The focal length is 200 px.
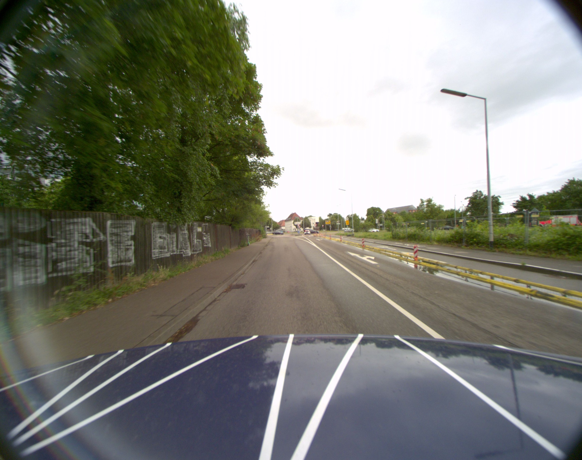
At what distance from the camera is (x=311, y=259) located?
11.8m

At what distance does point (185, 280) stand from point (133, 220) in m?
2.49

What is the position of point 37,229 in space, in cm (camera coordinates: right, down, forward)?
(-470, -6, 377)

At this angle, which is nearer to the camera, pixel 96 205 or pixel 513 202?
pixel 96 205

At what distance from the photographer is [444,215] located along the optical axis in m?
25.6

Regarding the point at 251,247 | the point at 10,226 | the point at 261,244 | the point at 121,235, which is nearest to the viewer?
the point at 10,226

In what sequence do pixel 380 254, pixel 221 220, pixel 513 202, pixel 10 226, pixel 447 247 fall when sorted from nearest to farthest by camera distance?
pixel 10 226 → pixel 380 254 → pixel 447 247 → pixel 221 220 → pixel 513 202

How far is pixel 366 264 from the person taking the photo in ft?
31.4

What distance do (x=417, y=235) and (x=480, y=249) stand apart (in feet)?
22.5

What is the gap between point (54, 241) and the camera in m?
4.06

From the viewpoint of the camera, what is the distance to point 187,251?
29.7 ft

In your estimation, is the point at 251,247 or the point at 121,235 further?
the point at 251,247

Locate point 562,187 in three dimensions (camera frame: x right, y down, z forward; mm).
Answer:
(78048, -13022, 59043)

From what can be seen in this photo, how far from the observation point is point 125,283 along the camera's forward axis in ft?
17.8

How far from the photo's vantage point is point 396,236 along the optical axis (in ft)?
75.2

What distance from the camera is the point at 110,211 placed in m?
5.36

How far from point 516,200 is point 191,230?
3726 inches

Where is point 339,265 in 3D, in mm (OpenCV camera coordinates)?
(2177, 1537, 9376)

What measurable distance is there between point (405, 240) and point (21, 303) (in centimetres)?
2361

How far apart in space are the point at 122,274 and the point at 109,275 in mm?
431

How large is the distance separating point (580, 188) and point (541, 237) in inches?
2993

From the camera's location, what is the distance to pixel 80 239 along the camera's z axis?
4.50 meters

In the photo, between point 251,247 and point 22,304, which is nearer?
point 22,304
